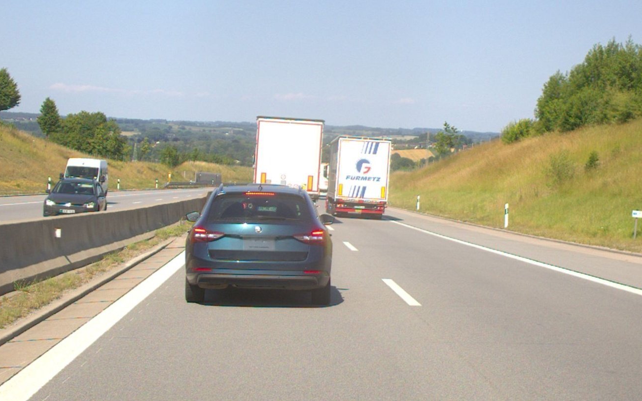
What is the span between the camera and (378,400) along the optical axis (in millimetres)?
11993

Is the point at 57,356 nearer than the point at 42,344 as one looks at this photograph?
Yes

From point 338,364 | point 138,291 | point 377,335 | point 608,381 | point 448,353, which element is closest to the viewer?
point 608,381

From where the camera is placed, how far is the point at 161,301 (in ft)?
69.3

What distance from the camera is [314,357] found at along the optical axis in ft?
48.4

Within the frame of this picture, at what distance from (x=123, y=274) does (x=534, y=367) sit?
43.4ft

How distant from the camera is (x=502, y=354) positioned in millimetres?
15350

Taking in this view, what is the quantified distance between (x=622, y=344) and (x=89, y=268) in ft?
41.1

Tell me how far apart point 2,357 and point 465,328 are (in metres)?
5.34

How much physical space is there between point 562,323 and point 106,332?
526cm

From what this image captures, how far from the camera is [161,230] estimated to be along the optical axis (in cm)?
4087

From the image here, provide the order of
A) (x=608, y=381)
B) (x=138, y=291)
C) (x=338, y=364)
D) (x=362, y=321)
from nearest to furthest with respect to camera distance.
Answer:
1. (x=608, y=381)
2. (x=338, y=364)
3. (x=362, y=321)
4. (x=138, y=291)

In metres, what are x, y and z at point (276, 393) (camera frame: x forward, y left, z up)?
(12.19, 0.32, -1.39)

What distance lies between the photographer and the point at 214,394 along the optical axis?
1211cm

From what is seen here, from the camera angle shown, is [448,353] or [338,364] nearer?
[338,364]

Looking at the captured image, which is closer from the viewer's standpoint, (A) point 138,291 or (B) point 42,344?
(B) point 42,344

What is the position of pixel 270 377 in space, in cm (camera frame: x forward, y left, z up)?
(1327, 39, -138)

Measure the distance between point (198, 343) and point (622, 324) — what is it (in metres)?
5.49

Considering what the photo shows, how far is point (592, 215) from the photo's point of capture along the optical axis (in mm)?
65074

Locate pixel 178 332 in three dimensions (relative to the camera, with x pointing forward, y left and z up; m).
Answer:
(17.04, 1.44, -1.33)

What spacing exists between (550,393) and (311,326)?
5767mm

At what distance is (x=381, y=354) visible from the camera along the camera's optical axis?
49.5 ft

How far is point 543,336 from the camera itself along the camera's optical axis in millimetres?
17281
